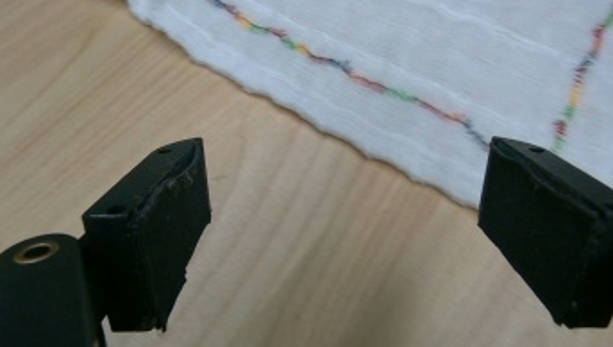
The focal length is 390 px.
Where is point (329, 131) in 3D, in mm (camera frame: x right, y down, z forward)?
(10, -17, 162)

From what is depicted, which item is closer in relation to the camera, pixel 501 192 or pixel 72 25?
pixel 501 192

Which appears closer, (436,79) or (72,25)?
(436,79)

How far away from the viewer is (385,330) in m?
0.125

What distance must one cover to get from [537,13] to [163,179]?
7.88 inches

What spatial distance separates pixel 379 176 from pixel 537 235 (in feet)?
0.249

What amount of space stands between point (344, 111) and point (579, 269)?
112 millimetres

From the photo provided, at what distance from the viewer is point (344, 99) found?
0.169 metres

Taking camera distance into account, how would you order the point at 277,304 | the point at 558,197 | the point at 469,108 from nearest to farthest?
the point at 558,197 < the point at 277,304 < the point at 469,108

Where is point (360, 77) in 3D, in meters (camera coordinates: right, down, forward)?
(0.024, -0.043, 0.175)

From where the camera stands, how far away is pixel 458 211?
0.143 meters

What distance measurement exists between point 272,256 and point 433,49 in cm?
12.2

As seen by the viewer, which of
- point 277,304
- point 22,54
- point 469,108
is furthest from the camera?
point 22,54

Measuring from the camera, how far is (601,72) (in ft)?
0.562

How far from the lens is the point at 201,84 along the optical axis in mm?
176

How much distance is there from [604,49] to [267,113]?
0.534 feet

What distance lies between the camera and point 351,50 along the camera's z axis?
0.600ft

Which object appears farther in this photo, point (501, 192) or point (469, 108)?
point (469, 108)

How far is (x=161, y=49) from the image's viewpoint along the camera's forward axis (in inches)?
7.39

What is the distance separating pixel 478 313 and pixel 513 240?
0.051 meters

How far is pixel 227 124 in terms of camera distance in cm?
16.6

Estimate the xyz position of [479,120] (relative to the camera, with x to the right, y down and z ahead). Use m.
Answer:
(0.073, -0.022, 0.161)

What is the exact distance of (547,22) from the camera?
7.36 inches
